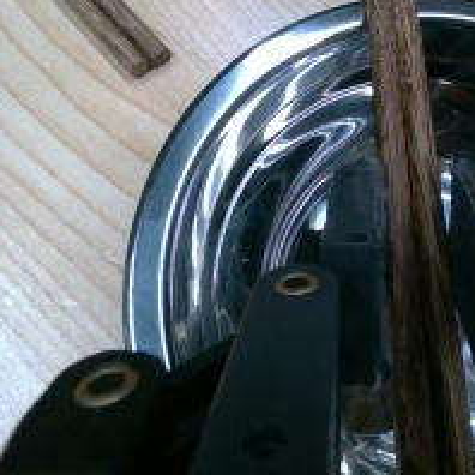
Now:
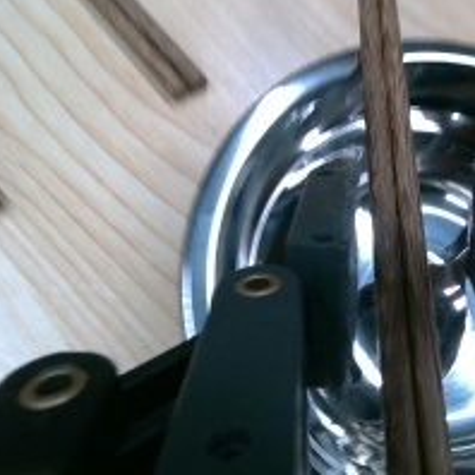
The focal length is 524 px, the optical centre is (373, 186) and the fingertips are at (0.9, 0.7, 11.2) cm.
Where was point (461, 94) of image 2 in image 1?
[461, 59]
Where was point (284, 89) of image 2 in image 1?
[258, 57]
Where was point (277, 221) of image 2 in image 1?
[249, 204]
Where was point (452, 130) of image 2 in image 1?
[449, 99]
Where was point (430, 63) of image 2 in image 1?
[425, 23]
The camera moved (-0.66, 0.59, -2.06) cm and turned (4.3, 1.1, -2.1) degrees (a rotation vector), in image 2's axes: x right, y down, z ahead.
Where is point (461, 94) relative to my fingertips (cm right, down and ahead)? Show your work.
In image 1: (461, 59)
Lens distortion: small
With the camera's turn undone = (461, 59) rotated by (-4.3, -1.1, 2.1) degrees = (453, 103)
Parallax in y = 103 - 94 = 9 px, too small to triangulate
Depth ~ 16.1 cm
Right of the camera = (x - centre x) * depth / focal length = (461 - 373) * 16.1 / 524 = 2.7 cm
Down from the camera = (y - centre y) * depth / focal length = (94 - 186) * 16.1 / 524 = -2.8 cm
Offset = (right, down, depth) - fingertips = (2.7, -2.8, 16.1) - (0.9, 0.7, 11.2) = (1.8, -3.5, 4.9) cm
Between the fingers? no
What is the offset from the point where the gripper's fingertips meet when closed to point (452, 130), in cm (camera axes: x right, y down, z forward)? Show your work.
In image 1: (449, 99)
Lens distortion: small, but the point shifts too little to triangulate reliably
Depth ~ 16.6 cm
Right of the camera = (x - centre x) * depth / focal length = (452 - 373) * 16.6 / 524 = 2.5 cm
Down from the camera = (y - centre y) * depth / focal length = (130 - 186) * 16.6 / 524 = -1.8 cm
Offset = (right, down, depth) - fingertips = (2.5, -1.8, 16.6) - (0.9, 0.7, 11.2) = (1.6, -2.5, 5.4) cm
Between the fingers? no
